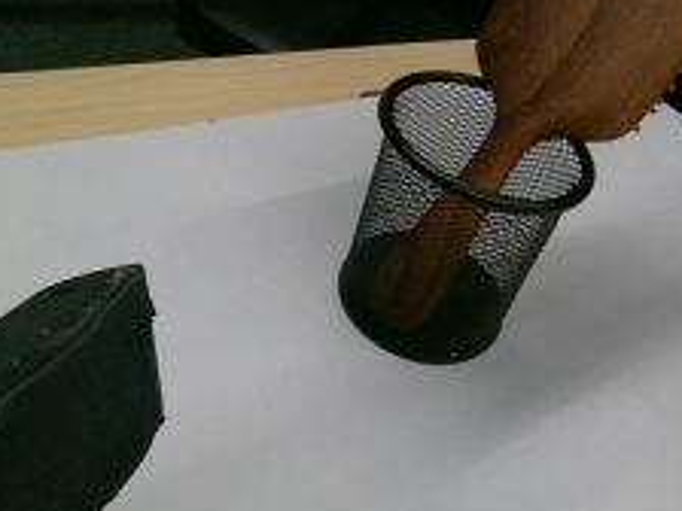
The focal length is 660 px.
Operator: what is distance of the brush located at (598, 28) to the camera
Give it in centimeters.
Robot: 25.8
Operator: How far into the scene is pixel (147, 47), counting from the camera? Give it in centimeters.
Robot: 170.0
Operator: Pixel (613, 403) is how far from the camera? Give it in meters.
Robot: 0.299
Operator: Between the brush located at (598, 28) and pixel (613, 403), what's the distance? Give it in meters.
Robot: 0.169
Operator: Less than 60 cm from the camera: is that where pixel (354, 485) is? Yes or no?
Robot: Yes
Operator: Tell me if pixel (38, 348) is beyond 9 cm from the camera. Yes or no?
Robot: No
